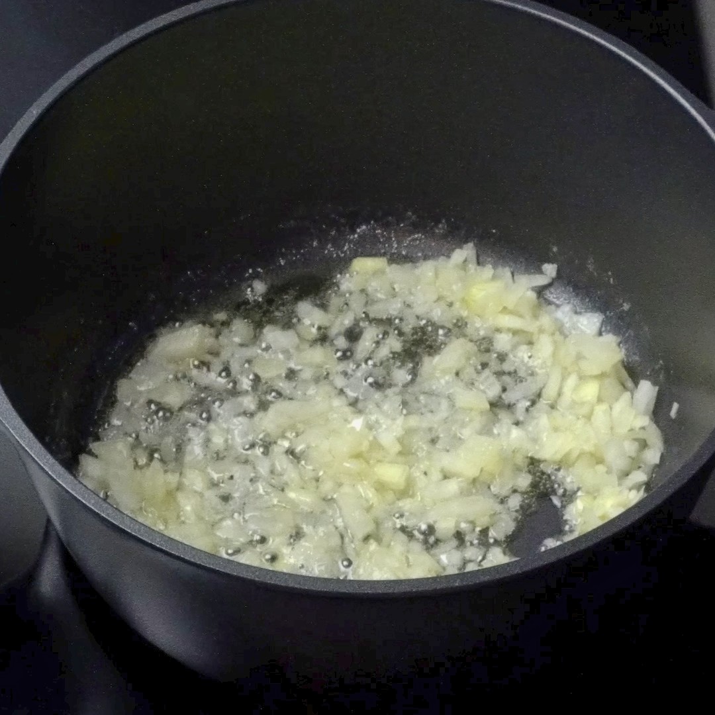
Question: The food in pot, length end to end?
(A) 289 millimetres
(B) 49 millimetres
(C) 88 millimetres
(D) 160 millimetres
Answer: D

